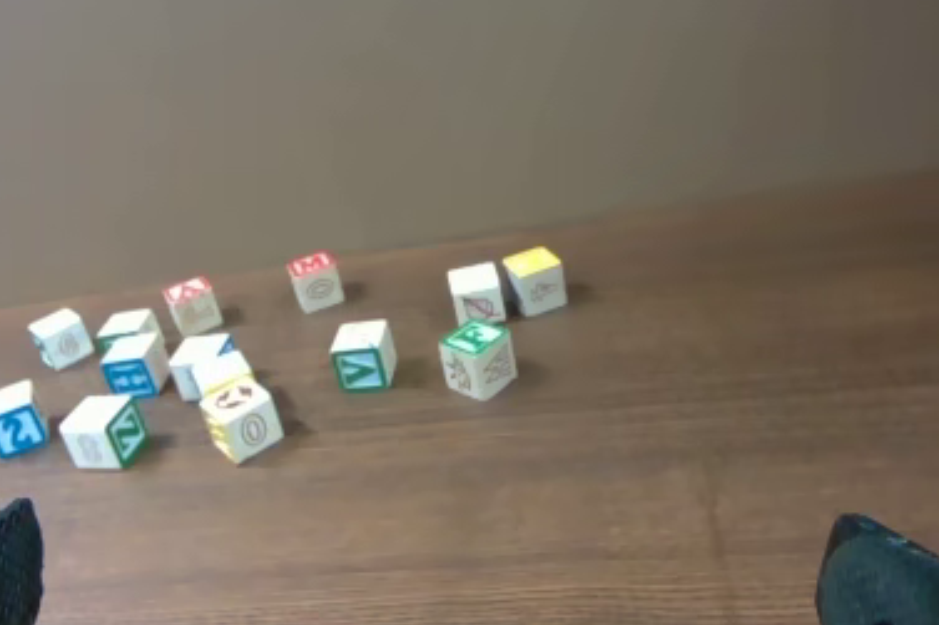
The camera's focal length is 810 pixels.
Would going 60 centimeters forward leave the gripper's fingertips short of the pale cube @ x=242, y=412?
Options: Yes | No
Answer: No
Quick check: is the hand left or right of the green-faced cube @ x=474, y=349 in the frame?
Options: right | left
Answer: left
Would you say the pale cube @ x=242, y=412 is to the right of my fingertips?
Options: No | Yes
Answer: No
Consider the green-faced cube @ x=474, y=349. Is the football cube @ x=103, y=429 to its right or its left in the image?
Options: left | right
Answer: left
